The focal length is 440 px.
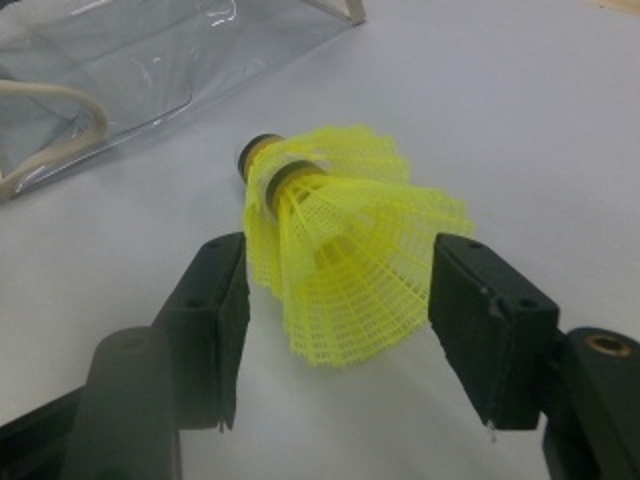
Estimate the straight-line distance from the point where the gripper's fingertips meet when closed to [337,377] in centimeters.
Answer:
5.2

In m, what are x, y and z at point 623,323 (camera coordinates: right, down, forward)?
(0.100, 0.028, 0.148)

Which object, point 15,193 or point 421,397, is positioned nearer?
point 421,397

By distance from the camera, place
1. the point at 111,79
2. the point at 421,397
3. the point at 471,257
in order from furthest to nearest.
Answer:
the point at 111,79
the point at 421,397
the point at 471,257

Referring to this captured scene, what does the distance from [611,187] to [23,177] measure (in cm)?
27.7

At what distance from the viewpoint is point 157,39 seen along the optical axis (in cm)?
30.7

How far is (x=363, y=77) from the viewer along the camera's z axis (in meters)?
0.251

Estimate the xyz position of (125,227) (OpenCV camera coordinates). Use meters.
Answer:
(-0.091, -0.006, 0.199)

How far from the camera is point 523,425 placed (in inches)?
3.02

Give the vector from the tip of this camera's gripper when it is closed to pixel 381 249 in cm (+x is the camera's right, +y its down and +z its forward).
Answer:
(1.9, -0.3, 5.1)

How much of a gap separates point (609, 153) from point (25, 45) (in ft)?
1.313

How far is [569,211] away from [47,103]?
29.8 cm

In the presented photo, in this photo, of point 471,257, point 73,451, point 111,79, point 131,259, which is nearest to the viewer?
point 73,451

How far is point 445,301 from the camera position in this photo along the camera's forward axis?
0.311ft

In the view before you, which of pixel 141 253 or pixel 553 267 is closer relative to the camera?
pixel 553 267

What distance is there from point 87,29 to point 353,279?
317 mm

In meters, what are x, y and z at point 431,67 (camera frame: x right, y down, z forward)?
(0.063, -0.099, 0.249)

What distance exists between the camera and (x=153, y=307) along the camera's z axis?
0.560ft

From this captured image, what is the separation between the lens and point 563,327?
0.488ft

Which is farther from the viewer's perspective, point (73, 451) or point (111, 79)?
point (111, 79)

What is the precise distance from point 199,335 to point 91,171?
0.634 ft

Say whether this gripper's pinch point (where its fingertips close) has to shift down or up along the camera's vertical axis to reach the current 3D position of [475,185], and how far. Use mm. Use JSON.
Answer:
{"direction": "up", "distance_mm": 30}

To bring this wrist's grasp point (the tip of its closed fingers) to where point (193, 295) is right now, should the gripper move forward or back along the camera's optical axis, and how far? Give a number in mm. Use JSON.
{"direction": "back", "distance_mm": 37}

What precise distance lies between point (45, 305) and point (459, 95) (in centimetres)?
22.2

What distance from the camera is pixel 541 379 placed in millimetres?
74

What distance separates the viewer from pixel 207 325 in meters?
0.071

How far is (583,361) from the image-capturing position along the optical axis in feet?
0.212
